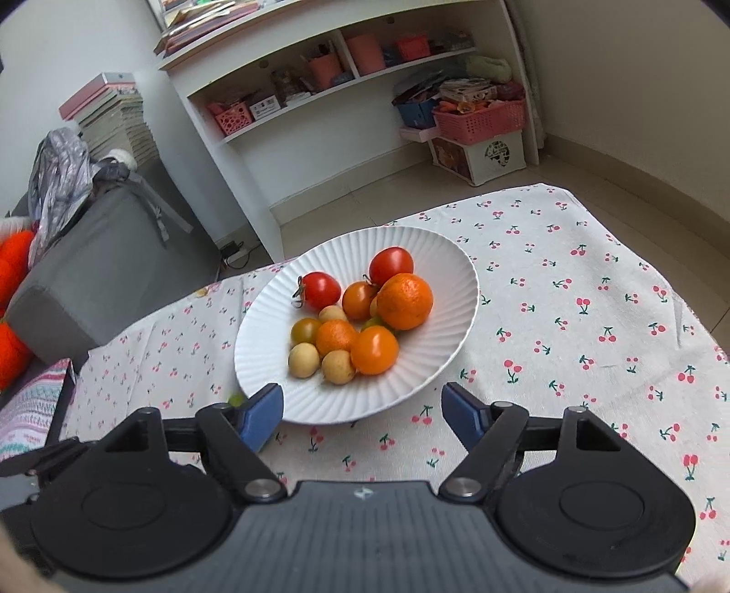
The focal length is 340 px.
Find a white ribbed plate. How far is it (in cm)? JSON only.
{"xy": [429, 346], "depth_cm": 23.4}
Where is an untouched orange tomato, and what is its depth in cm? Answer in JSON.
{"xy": [373, 353], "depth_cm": 22.9}
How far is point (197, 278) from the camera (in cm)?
96.8
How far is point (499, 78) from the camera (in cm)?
84.1
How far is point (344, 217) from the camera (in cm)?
120.5
